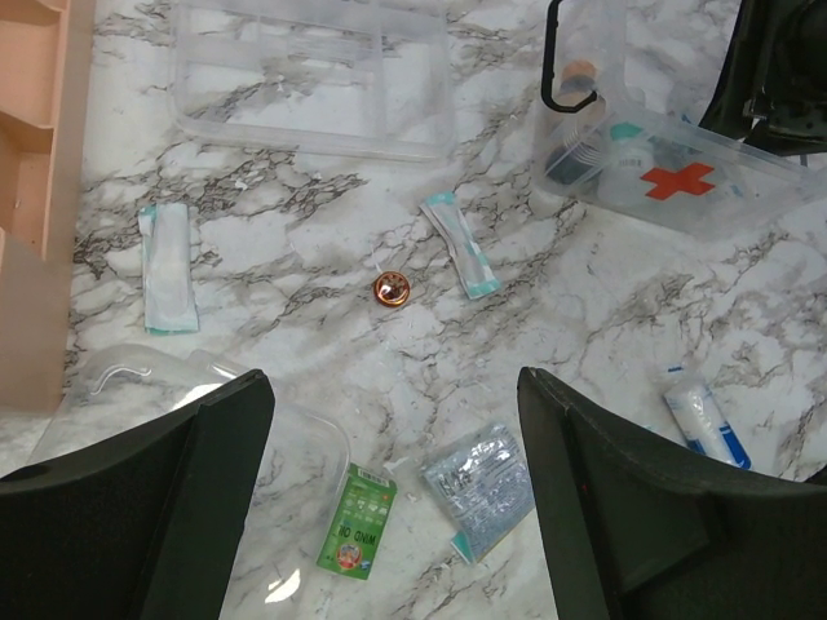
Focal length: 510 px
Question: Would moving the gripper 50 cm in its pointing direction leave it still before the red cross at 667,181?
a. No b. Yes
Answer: a

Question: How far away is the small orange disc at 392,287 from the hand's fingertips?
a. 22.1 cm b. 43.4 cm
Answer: a

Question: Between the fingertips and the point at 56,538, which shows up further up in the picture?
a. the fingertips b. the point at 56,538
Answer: a

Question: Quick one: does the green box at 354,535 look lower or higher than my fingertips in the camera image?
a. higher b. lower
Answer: b

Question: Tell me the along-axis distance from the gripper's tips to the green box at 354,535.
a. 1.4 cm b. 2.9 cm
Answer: a

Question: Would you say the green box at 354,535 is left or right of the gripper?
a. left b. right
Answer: a

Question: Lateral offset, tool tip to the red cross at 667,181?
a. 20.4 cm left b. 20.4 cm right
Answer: b

